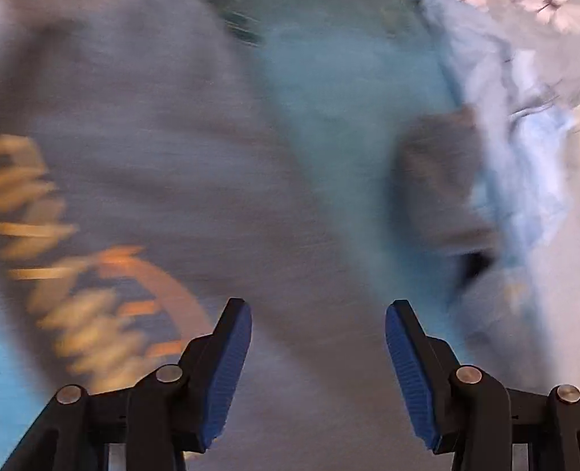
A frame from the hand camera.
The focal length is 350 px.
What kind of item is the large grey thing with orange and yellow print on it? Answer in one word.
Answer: Clothing
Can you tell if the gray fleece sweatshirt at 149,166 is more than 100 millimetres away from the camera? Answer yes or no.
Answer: yes
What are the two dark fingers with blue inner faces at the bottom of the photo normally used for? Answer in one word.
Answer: Gripping
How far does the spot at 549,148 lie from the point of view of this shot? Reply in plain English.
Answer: 373 millimetres from the camera.
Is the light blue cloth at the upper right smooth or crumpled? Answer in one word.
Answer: Crumpled
